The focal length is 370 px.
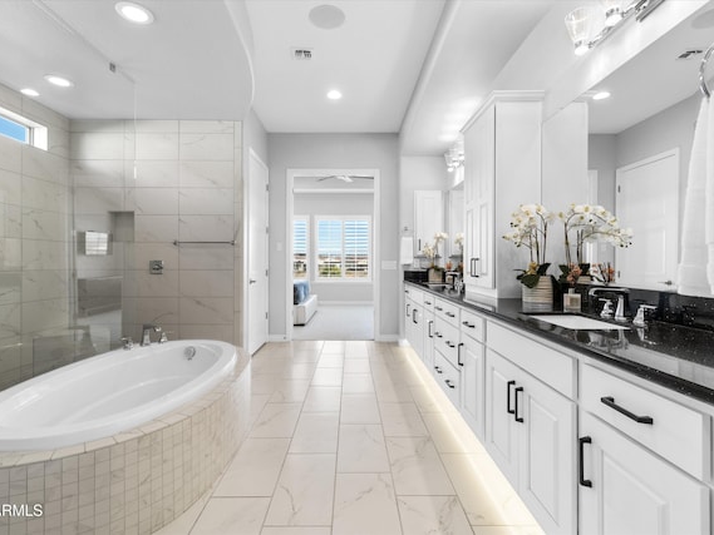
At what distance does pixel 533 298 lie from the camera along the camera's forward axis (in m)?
2.16

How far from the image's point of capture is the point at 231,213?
379cm

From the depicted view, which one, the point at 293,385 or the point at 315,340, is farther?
the point at 315,340

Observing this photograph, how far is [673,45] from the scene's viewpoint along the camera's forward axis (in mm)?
1448

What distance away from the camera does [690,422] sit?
0.77 metres

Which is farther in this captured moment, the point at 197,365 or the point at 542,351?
the point at 197,365

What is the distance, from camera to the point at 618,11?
166cm

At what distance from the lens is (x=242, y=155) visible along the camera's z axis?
3.81 meters

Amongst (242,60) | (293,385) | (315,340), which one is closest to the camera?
(242,60)

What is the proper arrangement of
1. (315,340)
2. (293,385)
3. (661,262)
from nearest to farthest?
(661,262) < (293,385) < (315,340)

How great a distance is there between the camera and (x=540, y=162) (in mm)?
2443

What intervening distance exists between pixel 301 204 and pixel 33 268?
6.90m

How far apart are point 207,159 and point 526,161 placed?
297 centimetres

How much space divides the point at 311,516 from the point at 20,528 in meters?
1.01

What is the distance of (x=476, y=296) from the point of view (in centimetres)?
274

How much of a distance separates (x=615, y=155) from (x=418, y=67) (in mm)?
2097

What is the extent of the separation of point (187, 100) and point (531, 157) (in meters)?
2.79

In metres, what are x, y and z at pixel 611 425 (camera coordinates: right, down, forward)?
(0.68, 0.42, 1.00)

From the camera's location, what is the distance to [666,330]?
136 cm

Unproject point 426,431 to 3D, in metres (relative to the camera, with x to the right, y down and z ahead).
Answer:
(0.44, 1.05, 2.39)

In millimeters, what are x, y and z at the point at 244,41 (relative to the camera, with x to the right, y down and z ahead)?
(-711, -1420, 2333)

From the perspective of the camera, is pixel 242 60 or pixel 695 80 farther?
pixel 242 60

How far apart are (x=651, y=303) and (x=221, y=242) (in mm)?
3459
